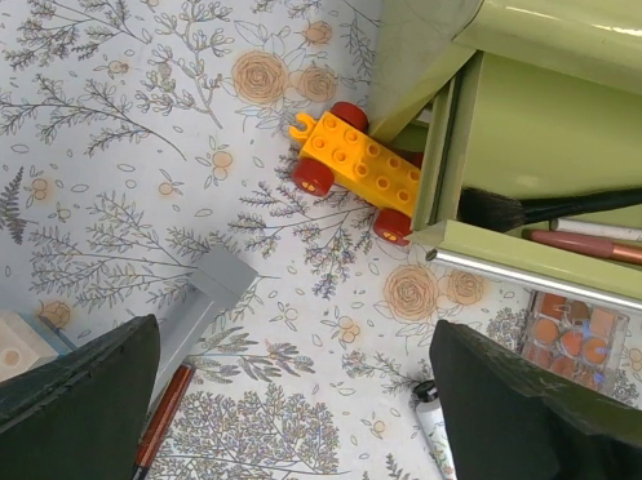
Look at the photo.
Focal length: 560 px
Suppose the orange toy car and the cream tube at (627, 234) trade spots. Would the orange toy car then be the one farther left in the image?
no
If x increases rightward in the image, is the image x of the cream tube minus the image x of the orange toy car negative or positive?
positive
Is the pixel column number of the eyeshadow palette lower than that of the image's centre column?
no
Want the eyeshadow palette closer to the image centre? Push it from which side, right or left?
right
